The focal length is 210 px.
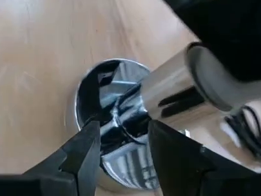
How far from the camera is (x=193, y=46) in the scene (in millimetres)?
111

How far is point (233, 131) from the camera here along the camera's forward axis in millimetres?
242

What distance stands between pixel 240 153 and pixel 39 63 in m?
0.21

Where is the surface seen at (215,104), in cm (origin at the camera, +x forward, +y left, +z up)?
(10.1, -3.9, -0.3)

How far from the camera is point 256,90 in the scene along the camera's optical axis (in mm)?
90

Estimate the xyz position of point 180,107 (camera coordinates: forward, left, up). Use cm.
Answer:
(11.3, -2.6, -0.5)

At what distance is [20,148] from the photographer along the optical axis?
0.399 ft

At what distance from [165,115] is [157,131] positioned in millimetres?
27

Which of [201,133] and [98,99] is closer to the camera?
[98,99]

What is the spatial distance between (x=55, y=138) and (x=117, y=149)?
0.137 feet

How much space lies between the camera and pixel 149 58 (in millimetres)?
225

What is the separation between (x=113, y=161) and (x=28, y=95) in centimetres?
7.3

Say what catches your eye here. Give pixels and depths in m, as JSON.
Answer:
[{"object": "chrome socket", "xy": [116, 120], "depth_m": 0.134}]

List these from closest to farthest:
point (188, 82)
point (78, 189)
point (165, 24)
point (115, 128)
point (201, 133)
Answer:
1. point (78, 189)
2. point (188, 82)
3. point (115, 128)
4. point (201, 133)
5. point (165, 24)

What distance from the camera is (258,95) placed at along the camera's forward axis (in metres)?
0.09

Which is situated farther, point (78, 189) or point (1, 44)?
point (1, 44)

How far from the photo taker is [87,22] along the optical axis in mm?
201

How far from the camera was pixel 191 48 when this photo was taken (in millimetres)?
111
